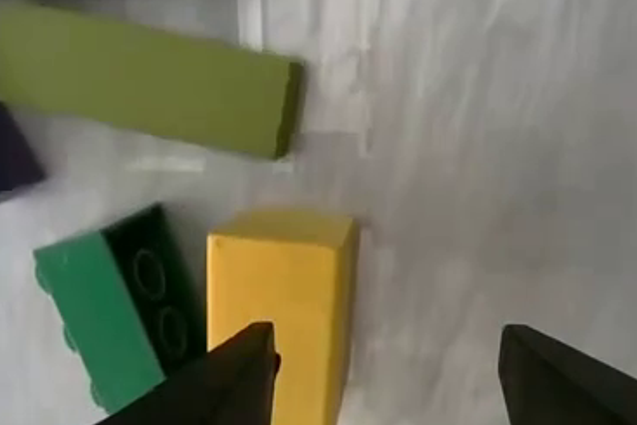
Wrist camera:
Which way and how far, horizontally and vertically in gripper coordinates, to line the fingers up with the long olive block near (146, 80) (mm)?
left 51mm / up 50mm

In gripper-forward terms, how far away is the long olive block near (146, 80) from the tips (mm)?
38mm

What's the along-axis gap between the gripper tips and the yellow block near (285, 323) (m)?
0.016m

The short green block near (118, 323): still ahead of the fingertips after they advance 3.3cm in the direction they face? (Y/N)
N

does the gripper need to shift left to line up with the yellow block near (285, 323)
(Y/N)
Y

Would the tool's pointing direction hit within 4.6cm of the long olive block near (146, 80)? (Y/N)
N

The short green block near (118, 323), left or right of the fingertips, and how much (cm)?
left 5.8cm

